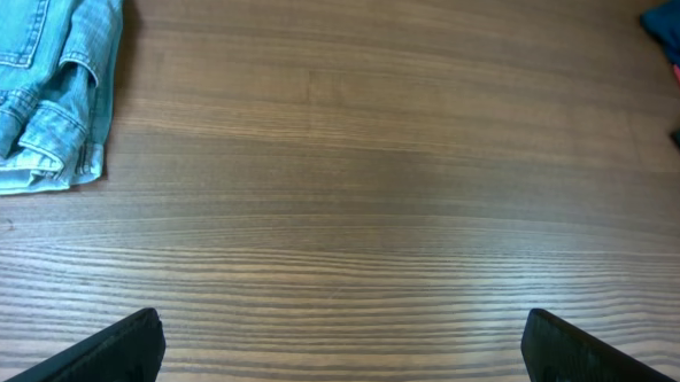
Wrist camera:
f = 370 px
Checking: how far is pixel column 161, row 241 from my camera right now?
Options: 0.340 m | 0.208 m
0.340 m
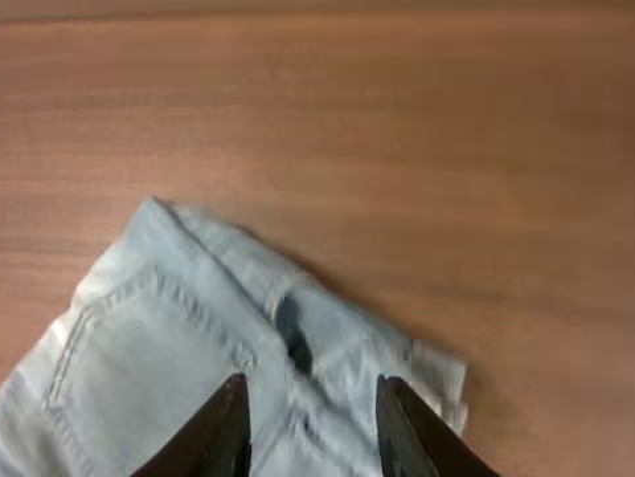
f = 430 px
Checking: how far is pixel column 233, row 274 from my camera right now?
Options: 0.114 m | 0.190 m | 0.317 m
0.317 m
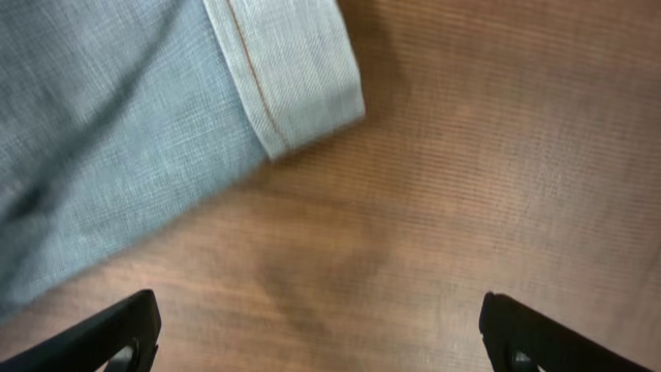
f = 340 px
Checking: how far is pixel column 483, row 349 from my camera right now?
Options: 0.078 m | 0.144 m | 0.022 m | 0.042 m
0.144 m
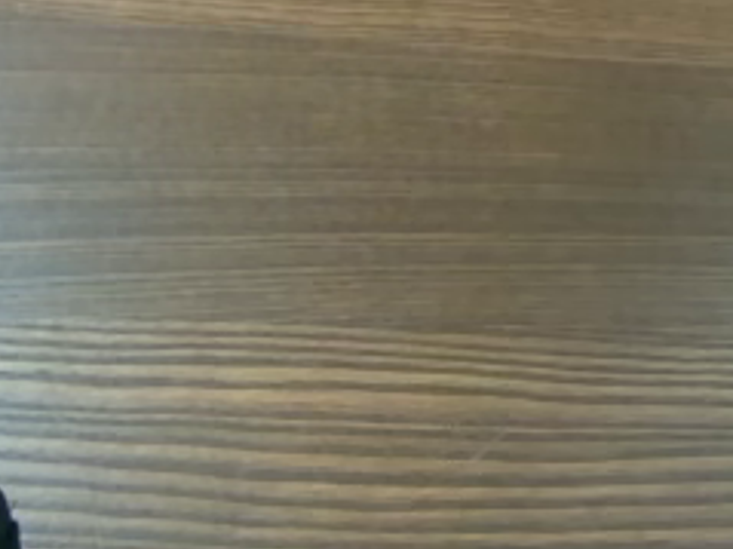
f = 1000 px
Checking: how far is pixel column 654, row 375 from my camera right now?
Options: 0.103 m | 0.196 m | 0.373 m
0.373 m
